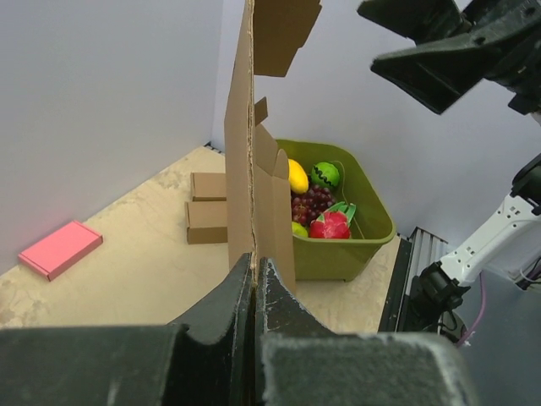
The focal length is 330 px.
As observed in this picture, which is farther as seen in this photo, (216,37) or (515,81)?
(216,37)

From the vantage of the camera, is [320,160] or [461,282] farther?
[320,160]

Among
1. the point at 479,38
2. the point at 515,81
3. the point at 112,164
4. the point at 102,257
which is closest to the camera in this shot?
the point at 479,38

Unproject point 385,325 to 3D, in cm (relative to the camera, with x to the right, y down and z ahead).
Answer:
(24.1, 26.2, 71.9)

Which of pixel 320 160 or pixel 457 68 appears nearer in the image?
pixel 457 68

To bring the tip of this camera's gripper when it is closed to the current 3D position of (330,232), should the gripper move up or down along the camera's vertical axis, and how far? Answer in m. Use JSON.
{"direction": "down", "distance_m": 0.036}

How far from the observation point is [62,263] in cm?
64.6

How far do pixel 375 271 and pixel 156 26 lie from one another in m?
0.771

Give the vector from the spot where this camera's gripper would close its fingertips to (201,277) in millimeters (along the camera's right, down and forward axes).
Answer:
(-154, 131, 569)

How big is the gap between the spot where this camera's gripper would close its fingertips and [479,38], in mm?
253

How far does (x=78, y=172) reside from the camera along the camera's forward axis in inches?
27.26

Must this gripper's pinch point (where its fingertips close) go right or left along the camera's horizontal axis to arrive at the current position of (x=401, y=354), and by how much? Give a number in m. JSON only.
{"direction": "right", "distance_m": 0.020}

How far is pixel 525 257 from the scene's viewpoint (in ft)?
2.882

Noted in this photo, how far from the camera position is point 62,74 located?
1.876 feet

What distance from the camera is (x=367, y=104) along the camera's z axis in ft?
2.845

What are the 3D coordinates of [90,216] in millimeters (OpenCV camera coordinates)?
(-441, 27, 776)

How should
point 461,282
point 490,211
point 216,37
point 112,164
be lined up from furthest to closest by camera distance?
point 216,37 > point 490,211 > point 112,164 > point 461,282

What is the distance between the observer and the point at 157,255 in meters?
0.737

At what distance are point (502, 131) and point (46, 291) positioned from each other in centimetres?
103.3

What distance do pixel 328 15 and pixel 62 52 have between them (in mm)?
581

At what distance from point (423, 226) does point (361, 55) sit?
1.695ft

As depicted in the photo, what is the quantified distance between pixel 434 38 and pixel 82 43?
0.577m

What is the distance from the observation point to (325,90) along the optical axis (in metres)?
0.895

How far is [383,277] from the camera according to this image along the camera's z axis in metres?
0.828

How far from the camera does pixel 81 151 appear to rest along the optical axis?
0.680 metres

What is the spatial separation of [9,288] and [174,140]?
528 millimetres

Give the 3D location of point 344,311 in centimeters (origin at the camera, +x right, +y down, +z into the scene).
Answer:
(15.1, 23.3, 72.2)
